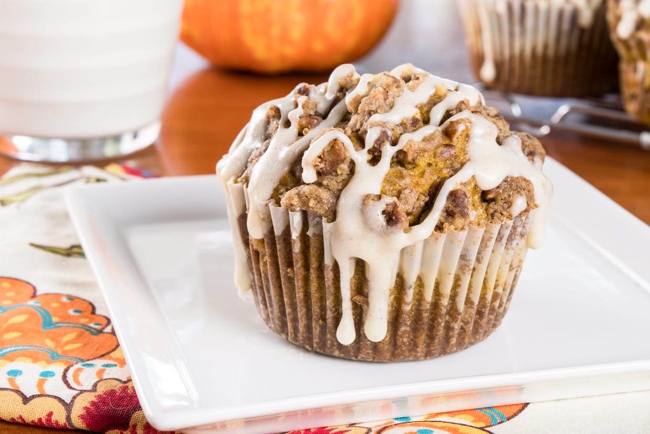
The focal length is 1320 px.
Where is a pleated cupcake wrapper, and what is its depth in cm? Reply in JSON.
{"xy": [420, 290], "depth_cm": 31.0}
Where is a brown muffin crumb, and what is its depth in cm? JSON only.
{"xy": [311, 200], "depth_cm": 29.8}
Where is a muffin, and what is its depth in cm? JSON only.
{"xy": [383, 213], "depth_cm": 29.4}
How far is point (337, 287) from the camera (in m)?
0.310
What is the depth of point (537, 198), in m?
0.310
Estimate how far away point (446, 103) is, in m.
0.310
